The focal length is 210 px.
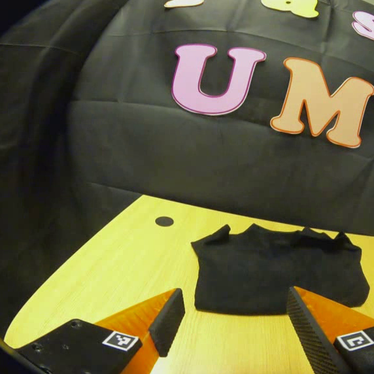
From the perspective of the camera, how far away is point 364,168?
0.49 meters

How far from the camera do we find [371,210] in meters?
0.51

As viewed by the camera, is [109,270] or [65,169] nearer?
[109,270]

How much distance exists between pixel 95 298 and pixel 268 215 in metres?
0.60

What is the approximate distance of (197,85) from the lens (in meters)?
0.61

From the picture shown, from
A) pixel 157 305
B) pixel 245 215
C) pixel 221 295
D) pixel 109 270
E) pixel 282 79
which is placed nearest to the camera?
pixel 157 305

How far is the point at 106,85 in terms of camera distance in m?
0.66

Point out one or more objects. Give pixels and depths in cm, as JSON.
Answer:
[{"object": "table", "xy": [100, 277], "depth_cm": 31.9}, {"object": "garment", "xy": [277, 274], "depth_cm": 34.1}]

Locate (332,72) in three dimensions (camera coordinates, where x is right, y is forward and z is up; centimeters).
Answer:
(43.5, 45.0, 44.2)

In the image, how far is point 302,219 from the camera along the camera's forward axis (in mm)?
632

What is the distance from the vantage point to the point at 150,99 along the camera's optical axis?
2.133 ft

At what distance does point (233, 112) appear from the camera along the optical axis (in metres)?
0.61

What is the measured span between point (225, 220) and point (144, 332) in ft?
1.76

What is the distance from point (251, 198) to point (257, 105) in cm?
35.1

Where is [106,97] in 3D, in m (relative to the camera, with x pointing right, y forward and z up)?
(-0.319, 0.671, 0.369)

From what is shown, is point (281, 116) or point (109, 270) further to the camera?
point (281, 116)

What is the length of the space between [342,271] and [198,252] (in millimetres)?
337

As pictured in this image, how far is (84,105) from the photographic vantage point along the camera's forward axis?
0.69 metres
